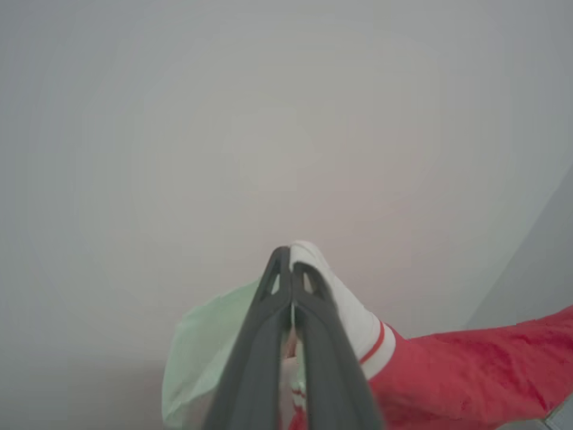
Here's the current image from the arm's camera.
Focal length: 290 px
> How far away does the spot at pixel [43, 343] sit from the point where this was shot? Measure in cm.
31.3cm.
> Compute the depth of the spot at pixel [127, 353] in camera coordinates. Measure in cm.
33.9cm.
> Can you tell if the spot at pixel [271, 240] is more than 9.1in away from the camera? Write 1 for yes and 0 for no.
1
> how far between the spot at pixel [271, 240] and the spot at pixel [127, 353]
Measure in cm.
20.9cm.
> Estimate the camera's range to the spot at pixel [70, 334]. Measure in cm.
31.7cm.
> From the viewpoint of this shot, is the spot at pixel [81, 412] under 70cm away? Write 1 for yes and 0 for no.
1
